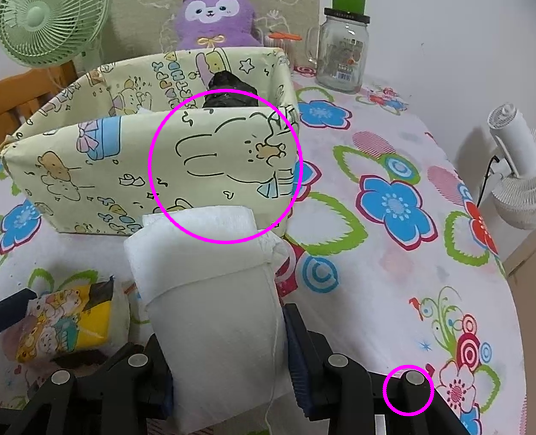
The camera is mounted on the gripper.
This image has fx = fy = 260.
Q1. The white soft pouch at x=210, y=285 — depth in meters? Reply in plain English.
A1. Depth: 0.09 m.

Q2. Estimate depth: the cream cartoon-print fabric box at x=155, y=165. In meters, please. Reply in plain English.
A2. Maybe 0.12 m.

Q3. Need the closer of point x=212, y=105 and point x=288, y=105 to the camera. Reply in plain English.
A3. Point x=288, y=105 is nearer the lens.

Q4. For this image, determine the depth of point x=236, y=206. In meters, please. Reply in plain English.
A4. Point x=236, y=206 sits about 0.11 m away.

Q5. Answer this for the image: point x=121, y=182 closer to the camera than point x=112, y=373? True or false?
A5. false

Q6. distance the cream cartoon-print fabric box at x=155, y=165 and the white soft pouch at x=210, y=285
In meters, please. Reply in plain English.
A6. Approximately 0.07 m.

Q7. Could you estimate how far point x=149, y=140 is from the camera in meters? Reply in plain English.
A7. I'd say 0.11 m.

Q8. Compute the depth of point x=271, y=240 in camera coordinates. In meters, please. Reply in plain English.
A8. Its depth is about 0.12 m.

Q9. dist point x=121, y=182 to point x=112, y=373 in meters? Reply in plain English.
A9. Just about 0.11 m.

